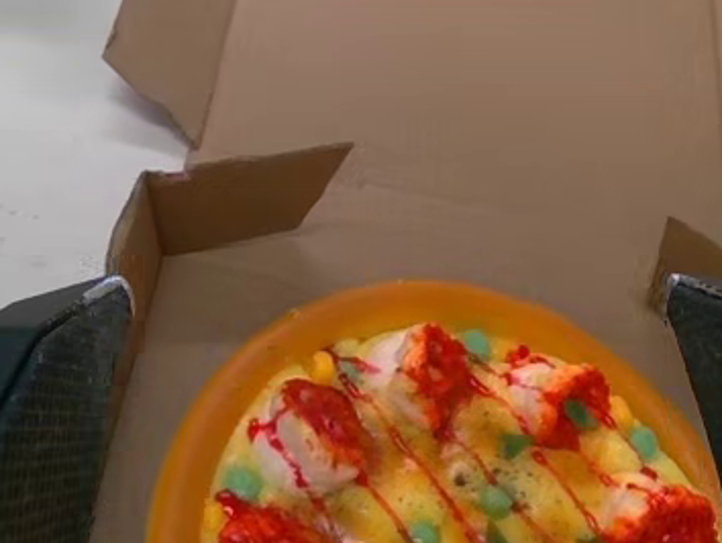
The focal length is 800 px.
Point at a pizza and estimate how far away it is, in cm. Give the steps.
Pixel: (447, 527)
Edges: (202, 516), (716, 516)
Size in the image = 716 - 202 = 514 px
Real size ≈ 14.0 cm
Distance = focal length * real size / size in the image = 800 * 14.0 / 514 = 21.8 cm
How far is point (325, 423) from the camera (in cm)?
21.7
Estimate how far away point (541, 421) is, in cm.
23.1
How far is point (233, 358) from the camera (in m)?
0.23
